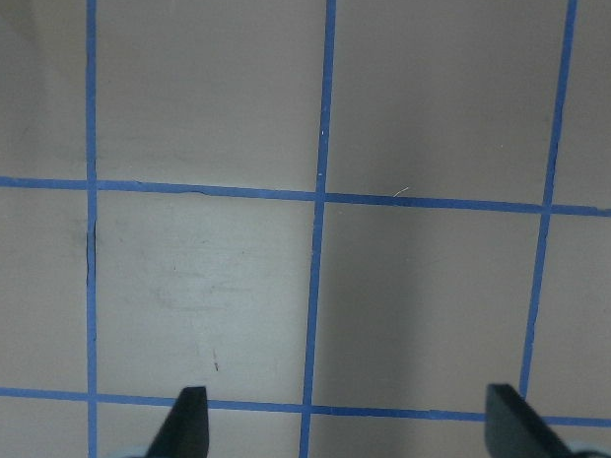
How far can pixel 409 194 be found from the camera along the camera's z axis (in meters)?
0.482

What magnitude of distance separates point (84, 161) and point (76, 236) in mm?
82

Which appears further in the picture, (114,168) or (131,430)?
(131,430)

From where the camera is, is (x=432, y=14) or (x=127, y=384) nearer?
(x=432, y=14)

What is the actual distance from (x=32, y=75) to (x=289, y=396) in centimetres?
43.8

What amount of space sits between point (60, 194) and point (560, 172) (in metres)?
0.530

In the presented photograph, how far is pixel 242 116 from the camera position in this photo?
47.4 centimetres

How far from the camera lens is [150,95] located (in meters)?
0.472

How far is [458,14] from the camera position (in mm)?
459

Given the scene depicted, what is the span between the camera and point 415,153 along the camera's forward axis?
477 millimetres

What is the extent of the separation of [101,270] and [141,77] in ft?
0.687

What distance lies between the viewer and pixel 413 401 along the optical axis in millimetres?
512

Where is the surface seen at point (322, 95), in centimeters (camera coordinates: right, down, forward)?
(1.8, -13.8, 47.1)

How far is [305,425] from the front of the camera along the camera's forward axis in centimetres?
51.7

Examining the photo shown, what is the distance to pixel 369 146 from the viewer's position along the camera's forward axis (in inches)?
18.77

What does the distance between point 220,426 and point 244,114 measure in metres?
0.348

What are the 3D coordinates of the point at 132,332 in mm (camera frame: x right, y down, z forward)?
(-191, 114, 504)

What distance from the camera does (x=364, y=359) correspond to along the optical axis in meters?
0.506

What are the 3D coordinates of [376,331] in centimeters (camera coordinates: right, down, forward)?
(7.9, 11.3, 50.2)

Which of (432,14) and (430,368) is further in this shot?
(430,368)

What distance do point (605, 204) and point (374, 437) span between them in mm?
360
